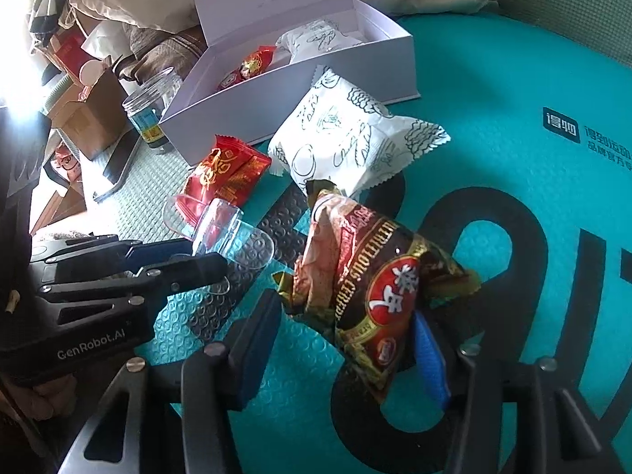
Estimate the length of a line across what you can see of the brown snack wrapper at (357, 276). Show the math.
Actual size ≈ 5.6 cm
Edge pixels: (314, 328), (401, 225)
Size in the image = √((401 - 314)² + (328 - 225)²) = 135 px
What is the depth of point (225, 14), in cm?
29.5
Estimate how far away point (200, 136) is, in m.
0.212
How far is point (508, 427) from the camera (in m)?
0.091
